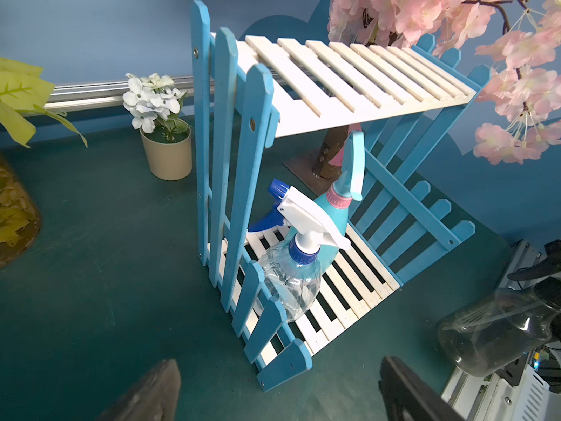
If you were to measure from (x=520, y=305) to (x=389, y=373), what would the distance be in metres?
0.317

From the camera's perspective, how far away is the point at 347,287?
378 mm

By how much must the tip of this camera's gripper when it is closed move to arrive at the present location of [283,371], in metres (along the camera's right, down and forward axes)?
(0.002, 0.083, 0.115)

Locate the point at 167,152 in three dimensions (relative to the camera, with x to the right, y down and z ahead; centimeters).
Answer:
(-18.8, -8.9, 39.6)

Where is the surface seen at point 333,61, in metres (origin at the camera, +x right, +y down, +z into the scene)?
(0.045, -0.118, 0.203)

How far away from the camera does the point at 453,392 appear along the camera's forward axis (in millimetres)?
327

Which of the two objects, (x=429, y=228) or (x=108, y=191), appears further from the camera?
(x=108, y=191)

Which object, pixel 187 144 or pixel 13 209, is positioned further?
pixel 187 144

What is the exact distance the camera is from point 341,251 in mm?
420

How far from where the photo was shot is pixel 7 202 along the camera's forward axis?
0.893ft

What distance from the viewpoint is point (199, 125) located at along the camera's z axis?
0.204m

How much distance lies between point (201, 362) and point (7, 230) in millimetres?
274

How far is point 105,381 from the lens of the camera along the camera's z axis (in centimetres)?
24.9

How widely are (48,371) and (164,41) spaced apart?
1.699 ft

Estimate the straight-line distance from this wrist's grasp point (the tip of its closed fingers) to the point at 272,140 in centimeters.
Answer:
10.1

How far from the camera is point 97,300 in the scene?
29.2 centimetres

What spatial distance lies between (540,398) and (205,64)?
2.012 ft

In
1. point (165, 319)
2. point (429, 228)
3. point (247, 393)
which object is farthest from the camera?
point (429, 228)

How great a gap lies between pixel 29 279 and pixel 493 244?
847 mm

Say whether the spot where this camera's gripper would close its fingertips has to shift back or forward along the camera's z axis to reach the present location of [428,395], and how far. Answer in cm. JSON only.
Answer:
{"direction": "back", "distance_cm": 2.8}

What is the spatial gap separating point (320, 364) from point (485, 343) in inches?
8.59

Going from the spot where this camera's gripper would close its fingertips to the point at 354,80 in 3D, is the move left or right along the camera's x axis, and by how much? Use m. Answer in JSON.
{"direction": "right", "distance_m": 0.059}

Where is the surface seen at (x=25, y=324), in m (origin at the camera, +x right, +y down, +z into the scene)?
(-0.288, 0.120, 0.262)

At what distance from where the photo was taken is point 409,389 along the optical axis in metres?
0.068

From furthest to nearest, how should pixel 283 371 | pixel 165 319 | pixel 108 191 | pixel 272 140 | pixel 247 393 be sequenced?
pixel 108 191, pixel 165 319, pixel 247 393, pixel 283 371, pixel 272 140

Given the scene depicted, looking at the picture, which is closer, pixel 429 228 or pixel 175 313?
pixel 175 313

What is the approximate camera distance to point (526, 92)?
0.922ft
